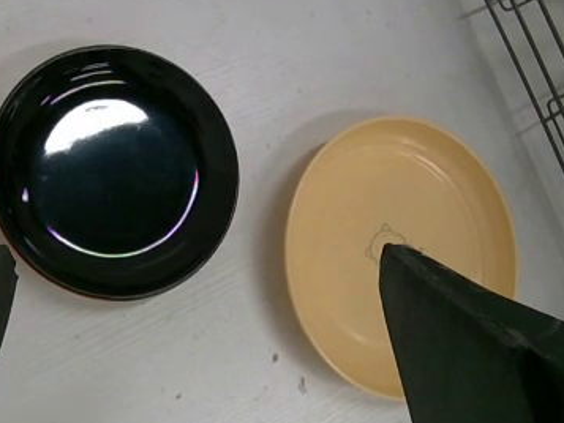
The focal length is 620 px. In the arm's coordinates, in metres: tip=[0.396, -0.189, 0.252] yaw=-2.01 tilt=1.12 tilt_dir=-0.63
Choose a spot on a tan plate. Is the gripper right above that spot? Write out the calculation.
Tan plate: pixel (392, 180)
Going straight down, the gripper lands at: (66, 290)
Offset right in the image ~ 0.232 m
Offset up in the image ~ 0.082 m
Image right, in the arm's axes = (cos(yaw), sin(yaw)) = (cos(-2.01), sin(-2.01)) = (-0.425, -0.905)
Image up, in the arm's axes = (-sin(yaw), cos(yaw)) = (0.905, -0.425)
Move = offset right * image right + offset up * image up = 0.232 * (-0.425, -0.905) + 0.082 * (0.905, -0.425) = (-0.024, -0.245) m
New position = tip + move = (0.396, -0.189) + (-0.024, -0.245) = (0.372, -0.434) m
Length of the move = sqrt((-0.024)**2 + (-0.245)**2) = 0.246 m
Lined up (within 0.02 m)? 0.246 >= 0.02, so no
